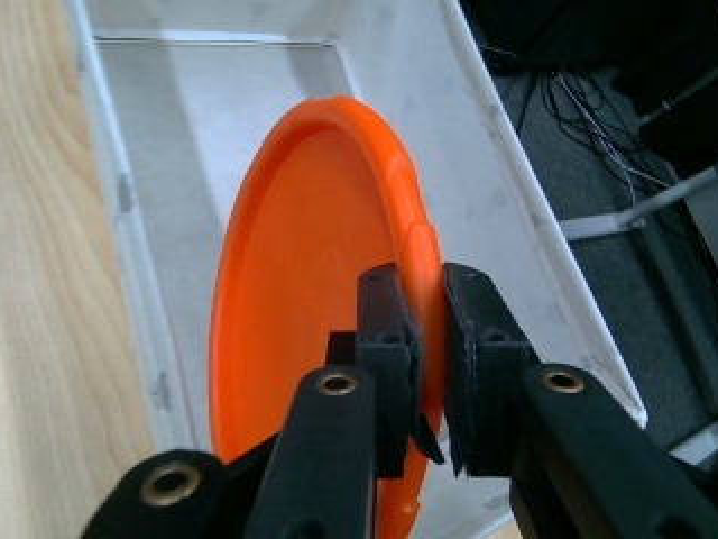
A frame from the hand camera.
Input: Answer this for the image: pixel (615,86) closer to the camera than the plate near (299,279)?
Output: No.
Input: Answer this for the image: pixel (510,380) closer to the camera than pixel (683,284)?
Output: Yes.
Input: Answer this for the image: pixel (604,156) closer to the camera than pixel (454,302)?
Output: No.
